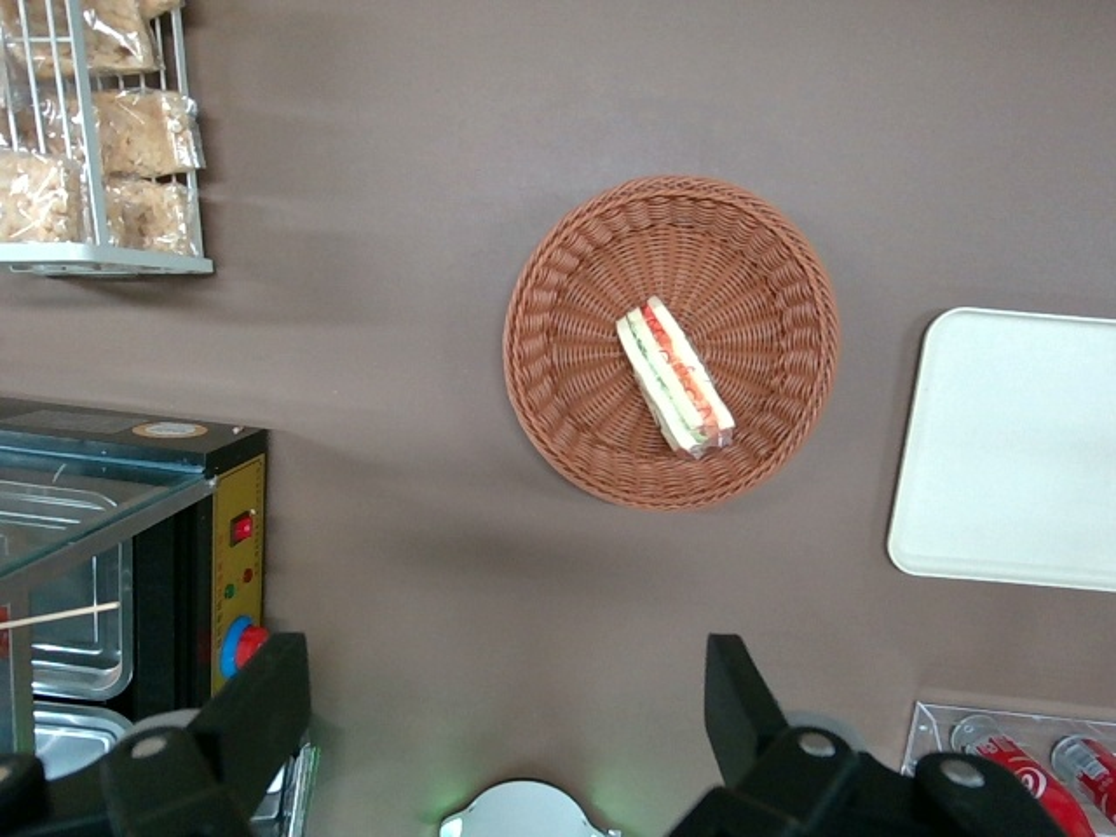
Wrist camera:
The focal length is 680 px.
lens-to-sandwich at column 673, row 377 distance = 56.3 centimetres
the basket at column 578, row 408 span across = 29.5 centimetres
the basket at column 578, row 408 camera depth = 65.2 centimetres
